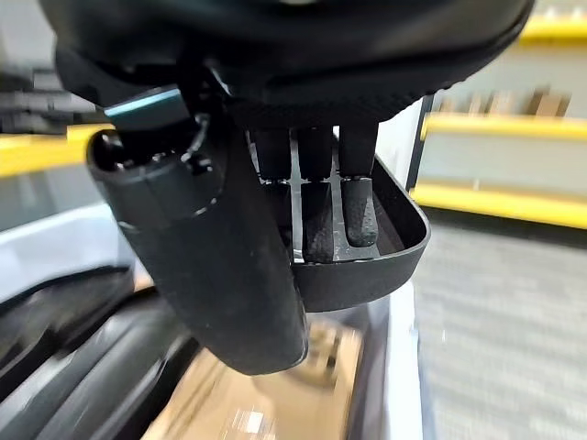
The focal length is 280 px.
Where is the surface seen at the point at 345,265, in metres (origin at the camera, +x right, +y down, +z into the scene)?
(0.019, 0.014, 0.100)

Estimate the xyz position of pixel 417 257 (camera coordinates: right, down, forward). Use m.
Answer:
(0.052, 0.013, 0.115)

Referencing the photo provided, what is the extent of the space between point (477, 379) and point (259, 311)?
0.958 metres

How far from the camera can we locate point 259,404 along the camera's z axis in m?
0.229

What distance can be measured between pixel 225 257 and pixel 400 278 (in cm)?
7.9

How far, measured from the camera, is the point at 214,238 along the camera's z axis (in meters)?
0.059

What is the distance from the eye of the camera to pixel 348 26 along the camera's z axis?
0.042 m

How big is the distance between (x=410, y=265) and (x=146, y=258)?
9.5cm

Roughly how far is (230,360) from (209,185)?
0.060 meters

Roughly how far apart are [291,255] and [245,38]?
0.087 m

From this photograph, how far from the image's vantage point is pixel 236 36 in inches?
1.66

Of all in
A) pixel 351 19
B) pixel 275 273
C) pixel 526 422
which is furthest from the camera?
pixel 526 422

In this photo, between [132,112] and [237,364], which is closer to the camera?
[132,112]

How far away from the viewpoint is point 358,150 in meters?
0.126

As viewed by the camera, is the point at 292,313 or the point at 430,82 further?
the point at 292,313

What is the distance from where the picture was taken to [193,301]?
6.7cm

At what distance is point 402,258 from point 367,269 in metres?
0.015

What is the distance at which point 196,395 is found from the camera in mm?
236

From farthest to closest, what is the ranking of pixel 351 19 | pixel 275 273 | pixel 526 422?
pixel 526 422 > pixel 275 273 > pixel 351 19

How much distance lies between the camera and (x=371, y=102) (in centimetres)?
6.4

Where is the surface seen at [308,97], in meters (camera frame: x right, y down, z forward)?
(0.003, -0.025, 0.055)

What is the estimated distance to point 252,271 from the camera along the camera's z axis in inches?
2.67

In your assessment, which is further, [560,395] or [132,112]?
[560,395]
